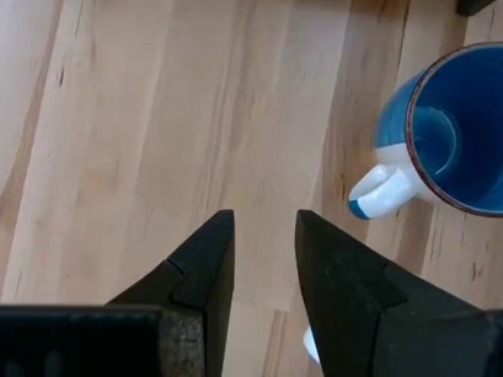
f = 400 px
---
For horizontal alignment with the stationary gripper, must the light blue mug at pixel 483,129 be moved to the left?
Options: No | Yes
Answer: Yes
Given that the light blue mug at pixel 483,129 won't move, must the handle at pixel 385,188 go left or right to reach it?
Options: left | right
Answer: right
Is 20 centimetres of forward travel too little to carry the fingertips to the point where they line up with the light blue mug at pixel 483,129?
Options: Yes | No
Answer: No
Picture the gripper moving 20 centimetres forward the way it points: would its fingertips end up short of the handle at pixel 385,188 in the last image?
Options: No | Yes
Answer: No
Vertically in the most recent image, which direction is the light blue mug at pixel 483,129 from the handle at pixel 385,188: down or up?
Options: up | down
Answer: up
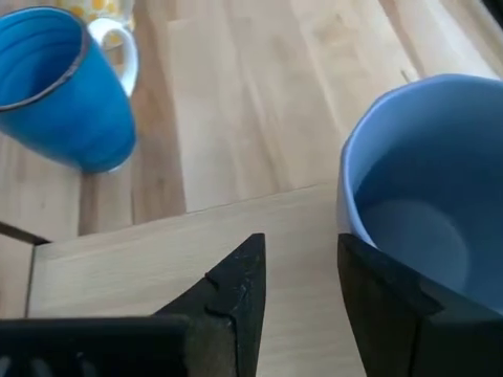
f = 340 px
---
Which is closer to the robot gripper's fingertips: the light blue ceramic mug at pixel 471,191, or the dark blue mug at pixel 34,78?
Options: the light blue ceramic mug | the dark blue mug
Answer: the light blue ceramic mug
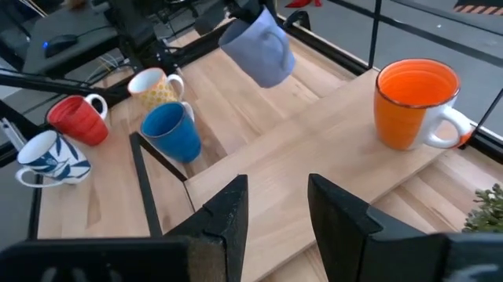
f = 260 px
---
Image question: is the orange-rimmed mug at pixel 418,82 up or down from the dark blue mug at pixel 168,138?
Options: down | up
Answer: up
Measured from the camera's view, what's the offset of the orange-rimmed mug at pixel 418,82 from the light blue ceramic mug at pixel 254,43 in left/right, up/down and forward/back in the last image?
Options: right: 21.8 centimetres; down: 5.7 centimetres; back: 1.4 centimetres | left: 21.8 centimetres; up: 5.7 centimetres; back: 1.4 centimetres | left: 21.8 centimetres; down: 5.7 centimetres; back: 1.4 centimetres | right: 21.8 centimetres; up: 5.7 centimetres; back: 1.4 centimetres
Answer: right: 21.8 centimetres; down: 5.7 centimetres; back: 1.4 centimetres
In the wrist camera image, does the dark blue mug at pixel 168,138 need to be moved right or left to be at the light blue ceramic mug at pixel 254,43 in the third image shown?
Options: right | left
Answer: right
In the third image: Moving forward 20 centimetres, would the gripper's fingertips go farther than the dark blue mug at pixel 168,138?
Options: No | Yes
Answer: No
